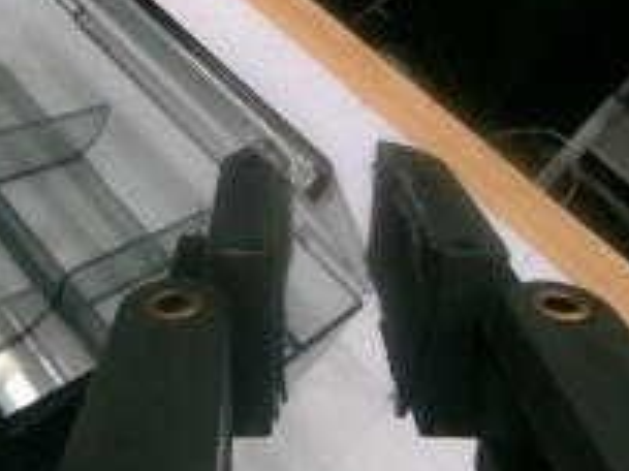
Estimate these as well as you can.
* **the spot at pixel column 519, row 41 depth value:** 159 centimeters
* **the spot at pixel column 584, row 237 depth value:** 42 centimeters
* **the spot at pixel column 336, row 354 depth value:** 25 centimeters
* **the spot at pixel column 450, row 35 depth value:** 183 centimeters
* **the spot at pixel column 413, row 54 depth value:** 201 centimeters
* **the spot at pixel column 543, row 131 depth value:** 162 centimeters
